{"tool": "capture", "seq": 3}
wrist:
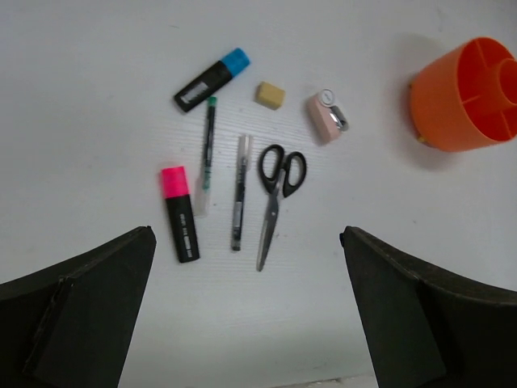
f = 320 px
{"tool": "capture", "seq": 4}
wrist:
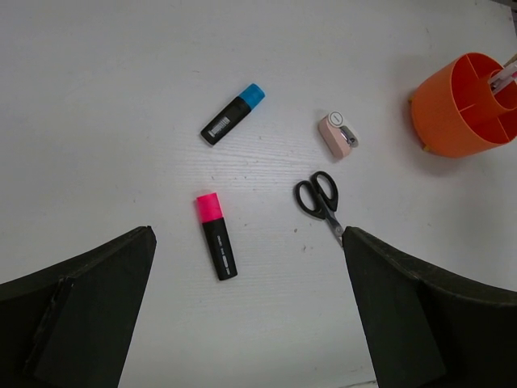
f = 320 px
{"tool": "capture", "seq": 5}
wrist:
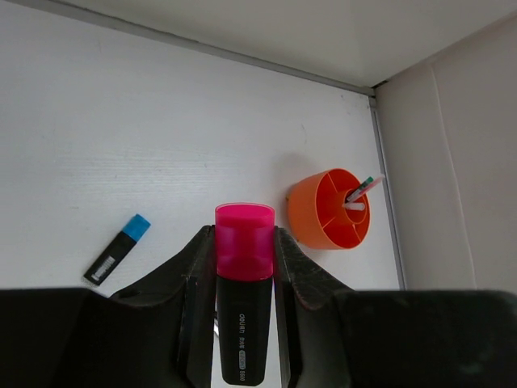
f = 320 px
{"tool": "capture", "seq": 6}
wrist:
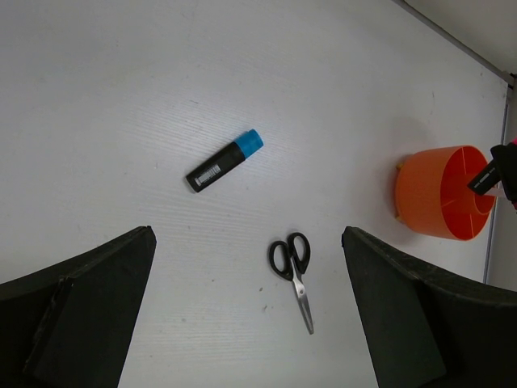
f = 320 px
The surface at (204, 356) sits thirty-nine centimetres from the camera.
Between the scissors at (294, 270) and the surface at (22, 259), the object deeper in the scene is the scissors at (294, 270).
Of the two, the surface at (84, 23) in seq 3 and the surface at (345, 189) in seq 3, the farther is the surface at (345, 189) in seq 3.
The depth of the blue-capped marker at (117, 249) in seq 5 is forty-two centimetres.
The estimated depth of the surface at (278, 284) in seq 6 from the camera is forty-four centimetres.
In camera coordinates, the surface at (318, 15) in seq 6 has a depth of forty-five centimetres.
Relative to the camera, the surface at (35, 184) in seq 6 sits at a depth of thirty centimetres.
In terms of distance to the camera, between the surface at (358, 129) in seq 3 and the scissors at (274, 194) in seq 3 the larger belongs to the surface at (358, 129) in seq 3.
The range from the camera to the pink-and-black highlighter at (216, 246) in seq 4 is thirty-seven centimetres.
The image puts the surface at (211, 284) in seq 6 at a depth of thirty-nine centimetres.
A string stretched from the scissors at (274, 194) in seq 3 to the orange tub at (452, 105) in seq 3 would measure twenty-six centimetres.
